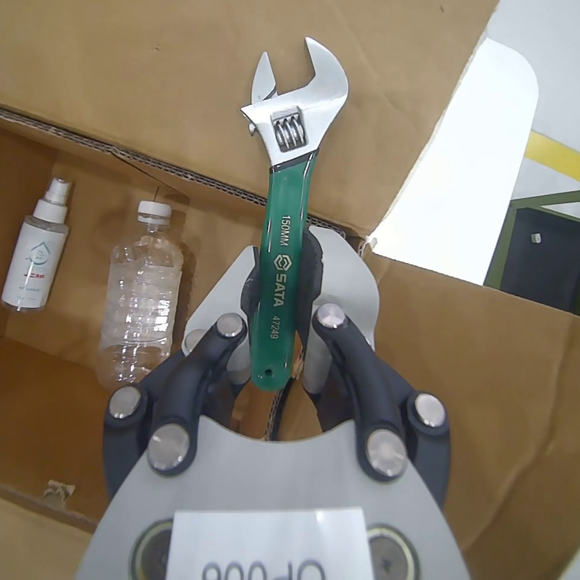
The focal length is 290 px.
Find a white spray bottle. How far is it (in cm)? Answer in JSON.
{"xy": [44, 230], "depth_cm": 27.2}
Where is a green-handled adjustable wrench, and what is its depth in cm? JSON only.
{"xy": [292, 123], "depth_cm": 11.7}
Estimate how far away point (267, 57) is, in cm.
13.1
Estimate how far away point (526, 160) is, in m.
0.955
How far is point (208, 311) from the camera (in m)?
0.093
